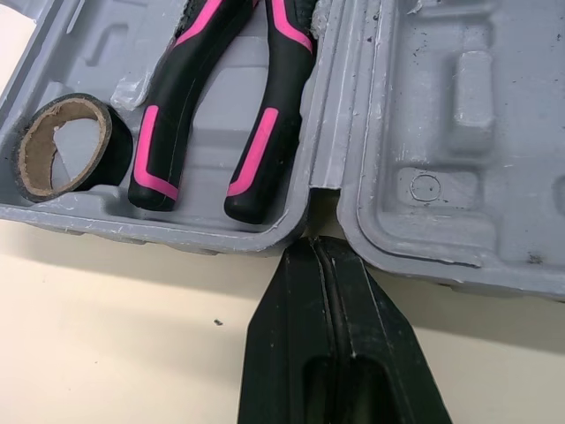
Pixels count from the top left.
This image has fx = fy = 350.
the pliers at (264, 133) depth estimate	9 centimetres
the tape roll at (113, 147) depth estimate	11 centimetres
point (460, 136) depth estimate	9 centimetres
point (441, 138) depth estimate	9 centimetres
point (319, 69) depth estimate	10 centimetres
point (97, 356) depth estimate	11 centimetres
